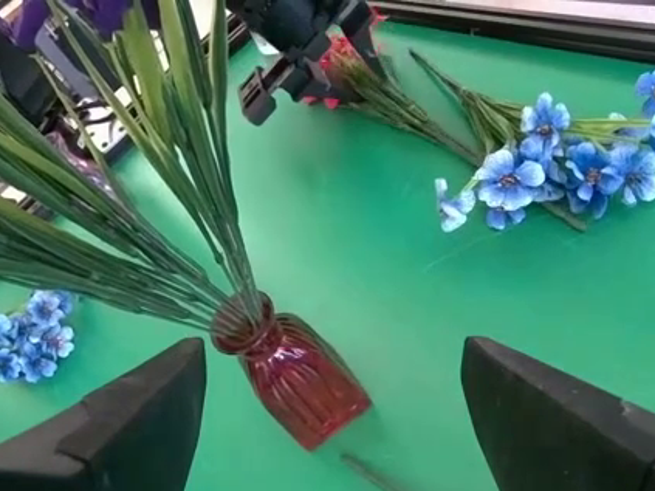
Move the jaws to point at the red vase @ x=294, y=381: how far each way?
left 0.8cm and down 9.7cm
Along the gripper's pointing direction, how far is the fingertip plane from the red vase @ x=294, y=381?
about 14.4cm
